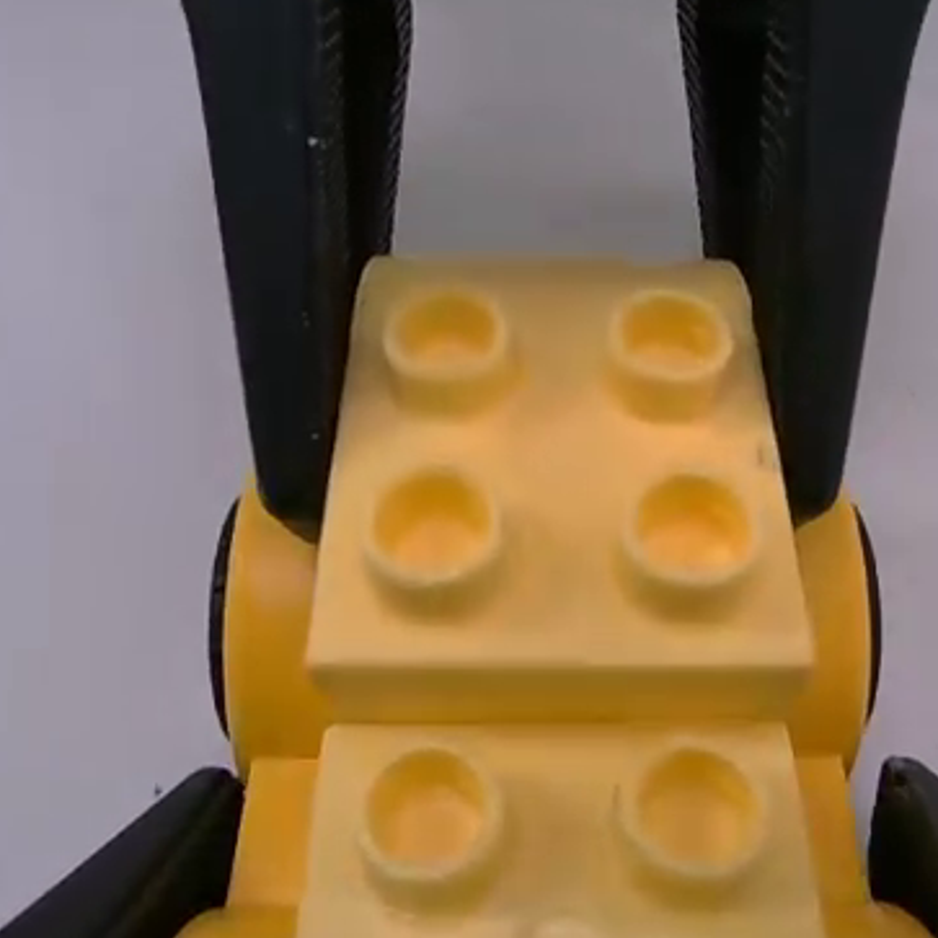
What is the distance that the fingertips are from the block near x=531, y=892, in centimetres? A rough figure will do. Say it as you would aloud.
Three centimetres
